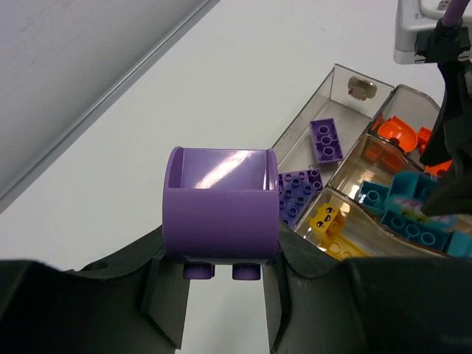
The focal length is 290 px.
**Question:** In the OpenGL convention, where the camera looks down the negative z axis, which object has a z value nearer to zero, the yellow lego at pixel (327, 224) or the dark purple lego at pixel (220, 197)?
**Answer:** the dark purple lego

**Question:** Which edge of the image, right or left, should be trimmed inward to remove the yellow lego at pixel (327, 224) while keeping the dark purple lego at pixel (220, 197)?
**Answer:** right

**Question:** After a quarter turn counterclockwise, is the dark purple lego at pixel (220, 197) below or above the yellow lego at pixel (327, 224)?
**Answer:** below

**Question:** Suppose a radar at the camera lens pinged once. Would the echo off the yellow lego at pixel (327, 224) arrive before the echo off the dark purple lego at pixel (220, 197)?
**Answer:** no

